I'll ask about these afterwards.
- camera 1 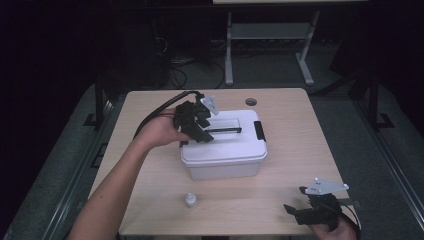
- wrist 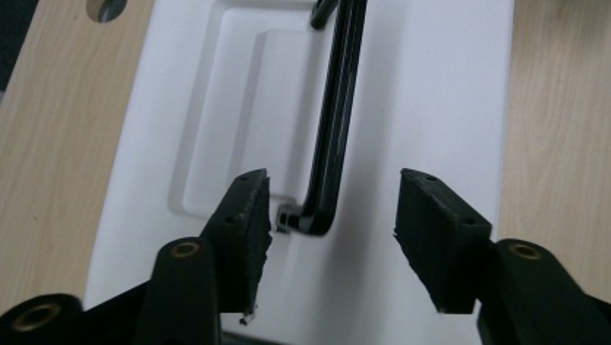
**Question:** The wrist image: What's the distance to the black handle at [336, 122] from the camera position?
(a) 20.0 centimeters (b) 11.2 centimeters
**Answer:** b

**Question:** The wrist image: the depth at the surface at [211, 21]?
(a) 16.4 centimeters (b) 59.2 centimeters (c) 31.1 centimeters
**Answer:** a

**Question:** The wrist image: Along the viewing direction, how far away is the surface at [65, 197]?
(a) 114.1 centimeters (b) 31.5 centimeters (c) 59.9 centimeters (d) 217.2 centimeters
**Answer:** b

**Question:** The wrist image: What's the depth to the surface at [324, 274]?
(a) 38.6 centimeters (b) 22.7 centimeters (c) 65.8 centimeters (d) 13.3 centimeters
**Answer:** d

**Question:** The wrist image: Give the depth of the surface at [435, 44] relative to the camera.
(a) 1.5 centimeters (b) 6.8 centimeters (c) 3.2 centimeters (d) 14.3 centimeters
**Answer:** d

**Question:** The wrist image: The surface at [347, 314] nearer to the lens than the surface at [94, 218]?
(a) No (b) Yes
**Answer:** b

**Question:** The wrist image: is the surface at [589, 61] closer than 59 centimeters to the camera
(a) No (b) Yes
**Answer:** b

